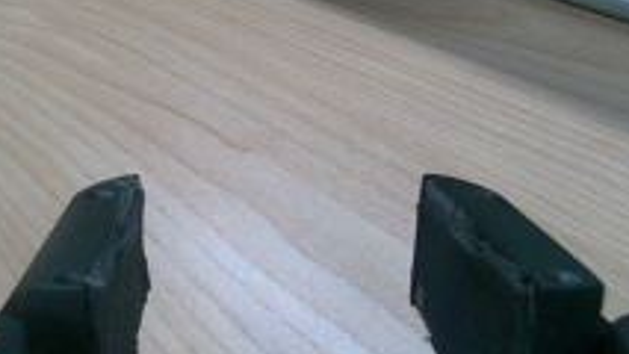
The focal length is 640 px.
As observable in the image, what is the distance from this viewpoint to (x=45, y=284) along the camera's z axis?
0.067 metres

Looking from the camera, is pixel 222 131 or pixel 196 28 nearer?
pixel 222 131

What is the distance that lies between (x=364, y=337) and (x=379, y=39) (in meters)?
0.113

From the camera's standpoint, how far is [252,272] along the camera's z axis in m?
0.184

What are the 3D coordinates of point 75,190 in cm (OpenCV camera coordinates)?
(-8.3, 0.5, 21.3)

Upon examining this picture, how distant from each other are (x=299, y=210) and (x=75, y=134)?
0.095 metres

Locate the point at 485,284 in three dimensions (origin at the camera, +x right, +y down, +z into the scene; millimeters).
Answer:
(20, 13, 81)

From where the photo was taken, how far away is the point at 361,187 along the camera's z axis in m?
0.197

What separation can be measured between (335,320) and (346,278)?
0.013m

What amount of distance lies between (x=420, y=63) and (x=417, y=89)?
0.012 metres

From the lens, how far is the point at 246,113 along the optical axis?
223 millimetres

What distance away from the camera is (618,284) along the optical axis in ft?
0.552

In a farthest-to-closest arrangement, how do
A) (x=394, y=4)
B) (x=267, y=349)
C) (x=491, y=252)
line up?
(x=394, y=4)
(x=267, y=349)
(x=491, y=252)

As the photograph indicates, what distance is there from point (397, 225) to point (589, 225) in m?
0.049

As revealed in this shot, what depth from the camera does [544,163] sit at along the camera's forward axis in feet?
0.634

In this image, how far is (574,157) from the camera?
0.193 m

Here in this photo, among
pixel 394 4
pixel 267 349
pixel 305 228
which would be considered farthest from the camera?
pixel 394 4

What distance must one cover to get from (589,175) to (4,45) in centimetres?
23.6

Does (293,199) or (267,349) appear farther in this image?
(293,199)

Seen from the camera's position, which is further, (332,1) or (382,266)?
(332,1)

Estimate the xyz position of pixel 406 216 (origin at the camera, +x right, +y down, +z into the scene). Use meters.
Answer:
(0.025, 0.012, 0.189)

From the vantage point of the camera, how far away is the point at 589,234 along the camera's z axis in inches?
6.99

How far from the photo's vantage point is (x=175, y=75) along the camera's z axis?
24.1 cm
